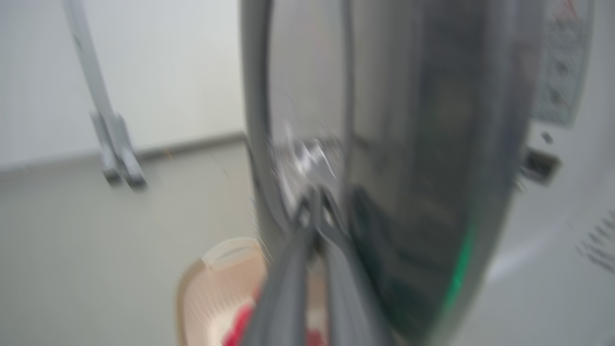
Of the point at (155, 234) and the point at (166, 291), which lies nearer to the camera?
The point at (166, 291).
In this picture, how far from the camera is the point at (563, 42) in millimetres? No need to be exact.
About 138mm.
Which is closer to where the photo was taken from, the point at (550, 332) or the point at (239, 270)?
The point at (550, 332).
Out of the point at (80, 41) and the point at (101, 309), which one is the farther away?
The point at (80, 41).
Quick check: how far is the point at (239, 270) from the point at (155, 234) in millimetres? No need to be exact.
About 396mm.
